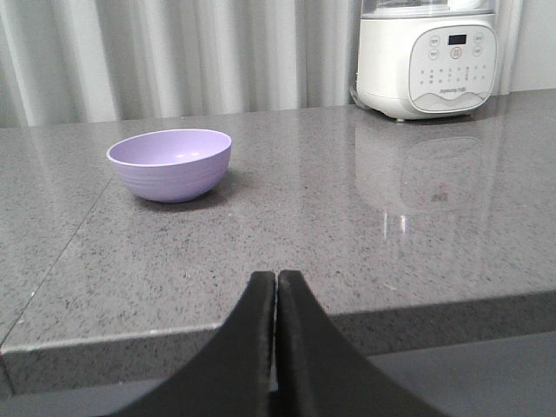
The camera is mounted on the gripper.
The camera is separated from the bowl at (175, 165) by 42.0 centimeters.
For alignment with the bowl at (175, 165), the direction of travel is left.
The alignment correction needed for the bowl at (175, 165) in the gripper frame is 9.7 centimeters to the left and 5.4 centimeters down.
